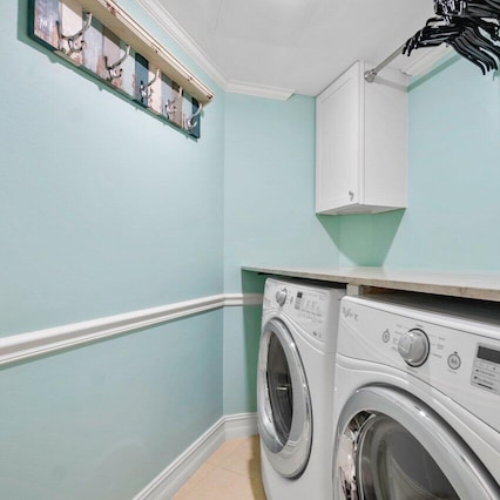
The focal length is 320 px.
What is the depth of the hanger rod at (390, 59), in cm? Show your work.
Edges: (365, 80), (403, 44)
Real size ≈ 27.8 cm
Size in pixels = √((403 − 365)² + (80 − 44)²) = 52 px
Distance = focal length × real size ÷ size in pixels = 320 × 27.8 ÷ 52 = 171.1 cm
